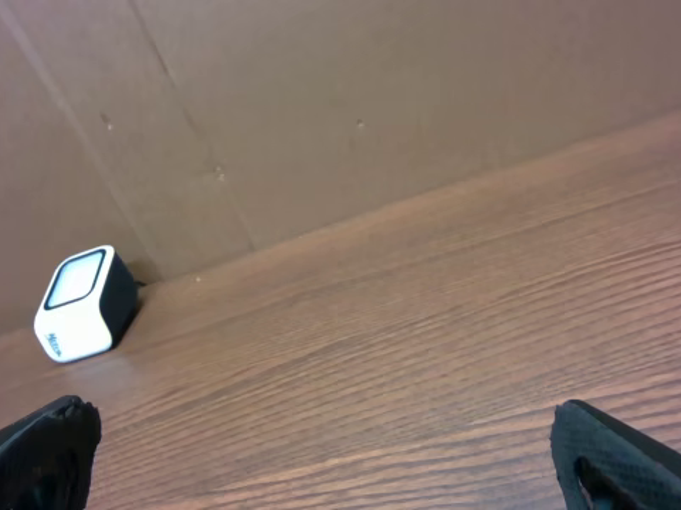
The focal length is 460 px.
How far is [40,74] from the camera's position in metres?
0.538

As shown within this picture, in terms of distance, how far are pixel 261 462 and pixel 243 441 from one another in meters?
0.030

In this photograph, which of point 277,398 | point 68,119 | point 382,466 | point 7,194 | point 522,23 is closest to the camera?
point 382,466

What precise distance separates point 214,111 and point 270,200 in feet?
0.433

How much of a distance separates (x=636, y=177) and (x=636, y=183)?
1.4cm

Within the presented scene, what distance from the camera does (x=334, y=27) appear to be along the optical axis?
519 millimetres

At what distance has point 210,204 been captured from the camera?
2.029 ft

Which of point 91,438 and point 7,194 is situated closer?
point 91,438

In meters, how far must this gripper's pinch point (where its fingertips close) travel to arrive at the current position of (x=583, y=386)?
0.244

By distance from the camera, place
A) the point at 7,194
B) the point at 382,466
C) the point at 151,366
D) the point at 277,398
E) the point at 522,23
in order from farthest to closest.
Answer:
1. the point at 7,194
2. the point at 522,23
3. the point at 151,366
4. the point at 277,398
5. the point at 382,466

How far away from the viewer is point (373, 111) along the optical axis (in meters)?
0.563

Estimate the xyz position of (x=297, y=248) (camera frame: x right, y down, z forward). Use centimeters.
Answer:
(-5.7, -0.8, 60.0)

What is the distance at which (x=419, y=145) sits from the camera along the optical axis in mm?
583

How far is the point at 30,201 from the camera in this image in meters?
0.614

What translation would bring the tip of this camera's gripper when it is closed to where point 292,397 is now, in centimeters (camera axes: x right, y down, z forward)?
(-3.6, 7.8, 26.9)

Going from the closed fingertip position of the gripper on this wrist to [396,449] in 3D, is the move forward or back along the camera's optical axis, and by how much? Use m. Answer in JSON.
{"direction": "forward", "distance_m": 0.194}

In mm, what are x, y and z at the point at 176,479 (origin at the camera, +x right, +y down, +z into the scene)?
(-119, 164, 331)

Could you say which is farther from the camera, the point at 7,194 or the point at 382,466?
the point at 7,194

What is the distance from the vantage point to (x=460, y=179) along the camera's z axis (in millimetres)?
605

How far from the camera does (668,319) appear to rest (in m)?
0.303

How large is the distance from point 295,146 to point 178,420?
34.9 centimetres

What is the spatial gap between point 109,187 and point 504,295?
51.2 centimetres

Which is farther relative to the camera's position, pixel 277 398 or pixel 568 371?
pixel 277 398

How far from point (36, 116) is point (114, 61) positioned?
12.9cm

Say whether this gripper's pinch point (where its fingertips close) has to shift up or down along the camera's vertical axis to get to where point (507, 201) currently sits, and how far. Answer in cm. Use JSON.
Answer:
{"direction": "up", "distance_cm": 9.4}

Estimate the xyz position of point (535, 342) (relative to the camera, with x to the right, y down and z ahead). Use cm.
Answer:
(13.7, 6.1, 32.5)

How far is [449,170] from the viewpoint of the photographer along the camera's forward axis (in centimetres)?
59.9
